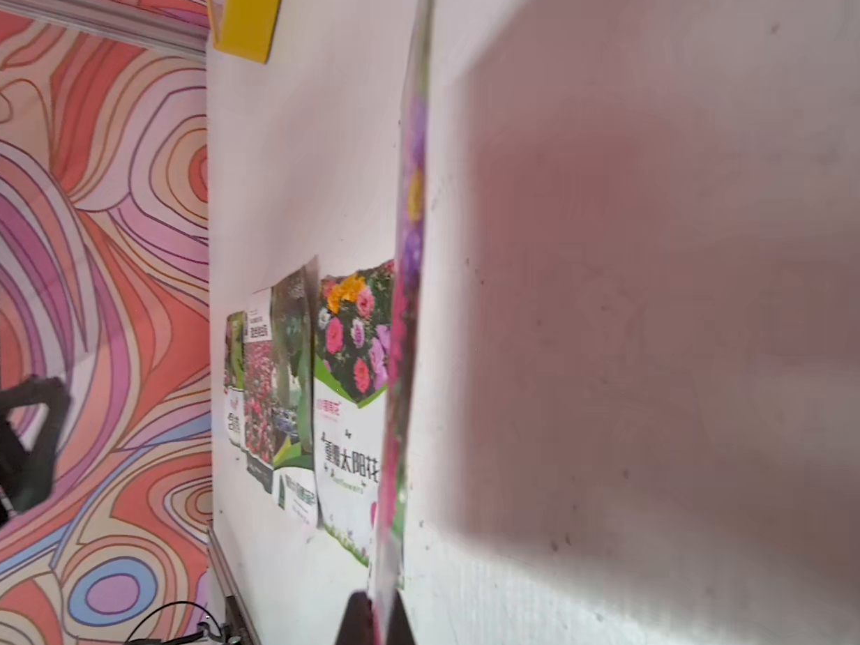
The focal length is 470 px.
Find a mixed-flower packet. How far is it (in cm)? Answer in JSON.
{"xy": [353, 317], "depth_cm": 26.8}
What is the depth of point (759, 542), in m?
0.10
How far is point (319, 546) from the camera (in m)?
0.33
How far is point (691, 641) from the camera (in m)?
0.11
